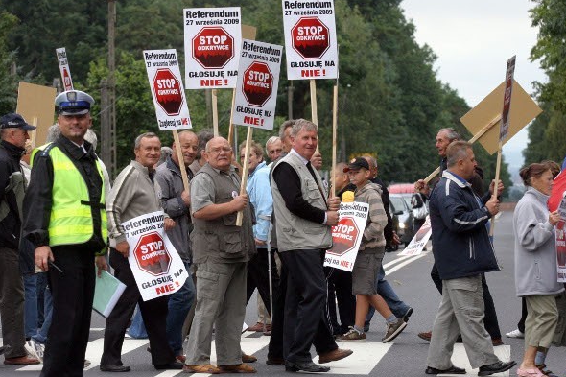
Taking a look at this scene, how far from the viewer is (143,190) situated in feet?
37.0

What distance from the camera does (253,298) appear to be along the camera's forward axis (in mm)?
18943

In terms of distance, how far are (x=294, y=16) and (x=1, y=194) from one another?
3.16 metres

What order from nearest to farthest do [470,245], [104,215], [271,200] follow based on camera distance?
[104,215], [470,245], [271,200]

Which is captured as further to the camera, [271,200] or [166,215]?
[271,200]

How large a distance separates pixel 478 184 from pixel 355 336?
6.42 ft

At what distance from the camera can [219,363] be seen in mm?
10933

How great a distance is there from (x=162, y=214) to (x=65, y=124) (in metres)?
2.45

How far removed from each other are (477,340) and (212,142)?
2545mm

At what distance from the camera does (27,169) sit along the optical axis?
41.0 feet

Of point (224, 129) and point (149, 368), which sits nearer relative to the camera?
point (149, 368)

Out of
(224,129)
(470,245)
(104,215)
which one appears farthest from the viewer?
(224,129)

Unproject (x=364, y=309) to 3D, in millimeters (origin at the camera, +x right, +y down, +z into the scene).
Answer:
(794, 1184, 13785)

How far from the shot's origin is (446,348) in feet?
35.9

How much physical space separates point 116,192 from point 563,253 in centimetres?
353

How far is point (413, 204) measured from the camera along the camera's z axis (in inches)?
1543

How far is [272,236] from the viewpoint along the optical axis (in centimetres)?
1171

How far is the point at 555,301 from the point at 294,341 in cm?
204

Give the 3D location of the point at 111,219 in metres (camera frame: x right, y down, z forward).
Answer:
(-1.34, 0.24, 11.03)

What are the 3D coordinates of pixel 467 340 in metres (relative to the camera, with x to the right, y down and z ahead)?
(1.40, 1.15, 10.66)

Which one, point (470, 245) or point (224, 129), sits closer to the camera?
point (470, 245)

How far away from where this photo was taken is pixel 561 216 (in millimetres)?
10328

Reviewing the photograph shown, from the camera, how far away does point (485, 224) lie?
35.8 feet
